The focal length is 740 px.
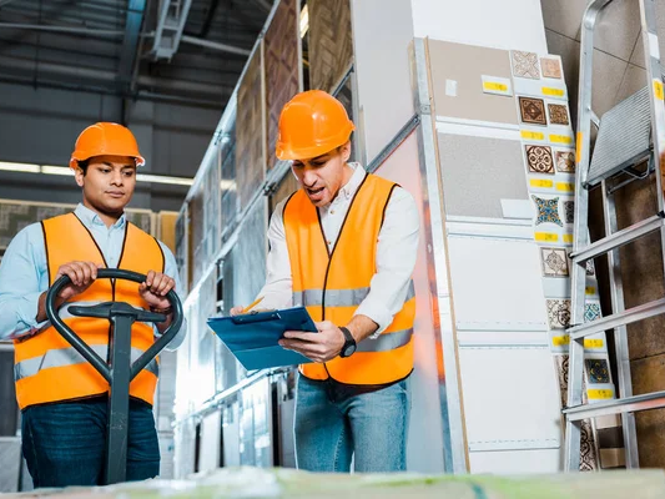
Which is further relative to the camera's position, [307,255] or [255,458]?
[255,458]

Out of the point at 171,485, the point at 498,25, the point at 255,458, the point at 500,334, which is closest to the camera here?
the point at 171,485

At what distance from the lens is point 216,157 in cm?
832

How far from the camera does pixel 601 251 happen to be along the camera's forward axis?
315 centimetres

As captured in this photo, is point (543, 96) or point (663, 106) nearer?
point (663, 106)

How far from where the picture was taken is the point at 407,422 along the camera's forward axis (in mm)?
2405

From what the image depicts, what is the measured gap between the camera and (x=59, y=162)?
1258 cm

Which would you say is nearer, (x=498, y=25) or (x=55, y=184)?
(x=498, y=25)

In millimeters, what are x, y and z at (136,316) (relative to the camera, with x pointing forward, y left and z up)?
(2155, 574, -196)

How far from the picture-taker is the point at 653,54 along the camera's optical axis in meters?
3.05

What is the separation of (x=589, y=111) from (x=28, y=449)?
2.81 m

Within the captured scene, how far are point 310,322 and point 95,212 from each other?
939mm

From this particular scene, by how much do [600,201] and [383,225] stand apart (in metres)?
1.60

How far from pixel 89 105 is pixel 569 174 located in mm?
11130

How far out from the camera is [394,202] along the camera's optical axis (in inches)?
97.9

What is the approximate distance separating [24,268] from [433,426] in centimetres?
177

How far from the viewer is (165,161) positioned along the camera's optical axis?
516 inches

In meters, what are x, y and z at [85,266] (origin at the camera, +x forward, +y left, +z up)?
(2.16, 0.73, -0.05)

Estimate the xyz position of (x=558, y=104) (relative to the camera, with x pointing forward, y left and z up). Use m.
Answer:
(3.76, -1.14, 0.73)

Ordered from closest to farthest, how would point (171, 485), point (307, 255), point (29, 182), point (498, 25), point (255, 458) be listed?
point (171, 485), point (307, 255), point (498, 25), point (255, 458), point (29, 182)

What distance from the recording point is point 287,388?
523 centimetres

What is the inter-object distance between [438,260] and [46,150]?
35.7 ft

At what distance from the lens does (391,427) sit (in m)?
2.31
